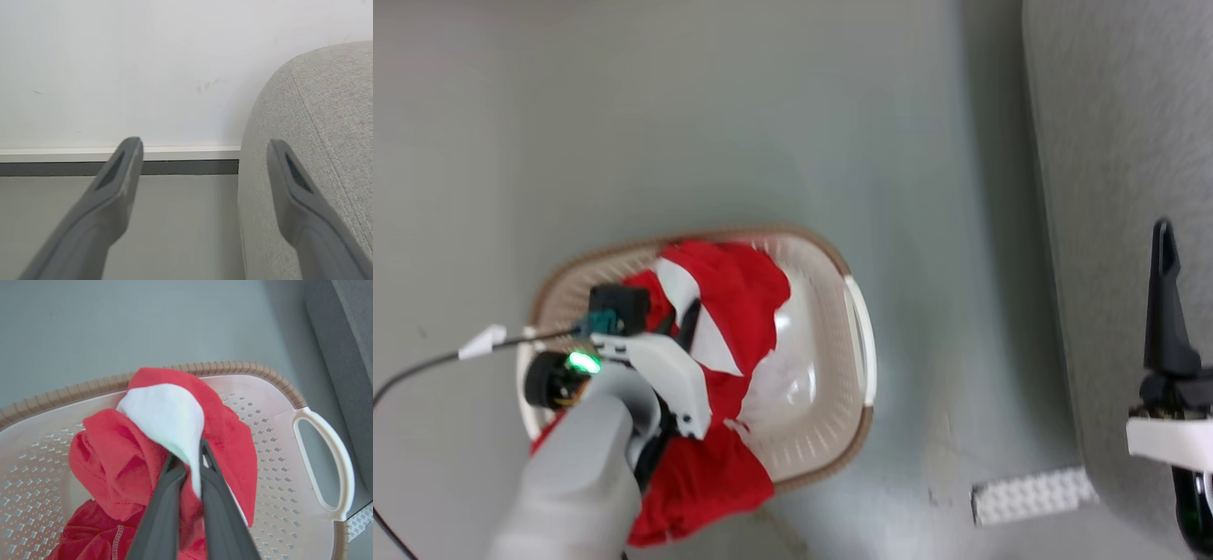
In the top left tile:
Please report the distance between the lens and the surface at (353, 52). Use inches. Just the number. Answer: 11.3
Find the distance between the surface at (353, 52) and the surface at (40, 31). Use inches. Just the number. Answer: 16.7
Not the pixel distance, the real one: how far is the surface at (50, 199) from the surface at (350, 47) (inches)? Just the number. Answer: 22.1
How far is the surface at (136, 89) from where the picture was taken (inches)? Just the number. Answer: 20.5
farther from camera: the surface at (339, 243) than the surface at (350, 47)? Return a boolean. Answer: False
